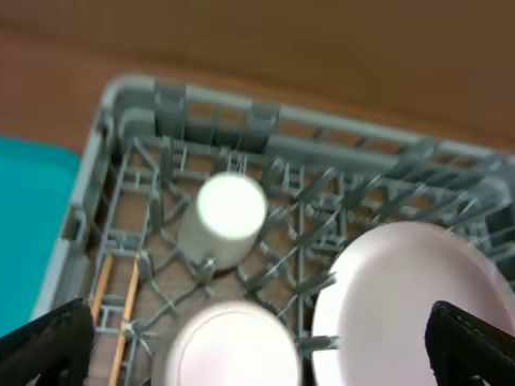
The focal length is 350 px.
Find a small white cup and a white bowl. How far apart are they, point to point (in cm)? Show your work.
Small white cup: at (231, 209), depth ≈ 27.4 cm
White bowl: at (229, 349), depth ≈ 25.2 cm
Gap across the image ≈ 10.0 cm
Depth gap = 27.4 - 25.2 = 2.2 cm
Straight-line distance = √(gap across the image² + depth gap²) = √(10.0² + 2.2²) = 10.2 cm
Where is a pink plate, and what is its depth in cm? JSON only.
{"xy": [423, 300], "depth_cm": 27.1}
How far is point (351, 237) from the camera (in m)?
0.403
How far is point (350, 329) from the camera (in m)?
0.325
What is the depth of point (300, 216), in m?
0.396
